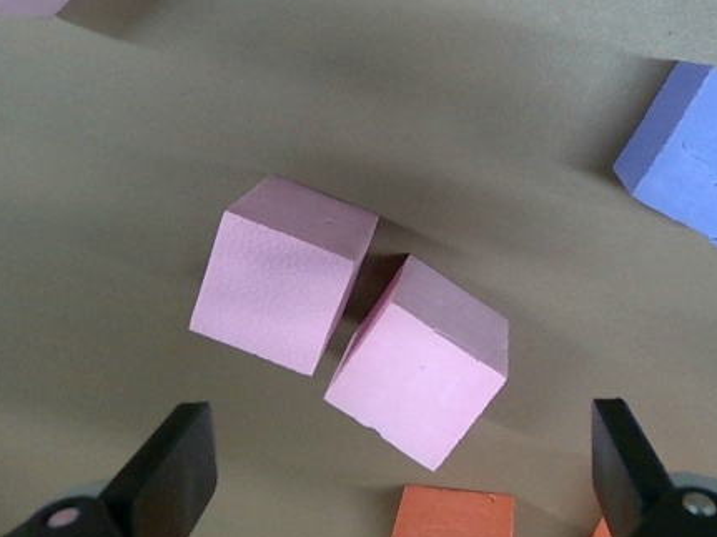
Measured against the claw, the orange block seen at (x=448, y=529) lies right.
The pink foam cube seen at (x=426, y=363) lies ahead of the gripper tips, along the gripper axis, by 11.2 centimetres.
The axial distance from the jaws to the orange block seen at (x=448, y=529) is 15.2 centimetres.
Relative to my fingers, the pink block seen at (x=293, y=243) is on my left.
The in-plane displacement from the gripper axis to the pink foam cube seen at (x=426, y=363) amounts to 0.4 centimetres right and 3.5 centimetres down.
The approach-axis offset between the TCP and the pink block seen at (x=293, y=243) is 10.9 centimetres.
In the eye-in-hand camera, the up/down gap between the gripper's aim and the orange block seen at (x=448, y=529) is 14.3 centimetres down.
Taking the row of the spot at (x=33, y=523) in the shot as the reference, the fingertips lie above it.
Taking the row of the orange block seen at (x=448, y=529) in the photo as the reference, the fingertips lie above it.
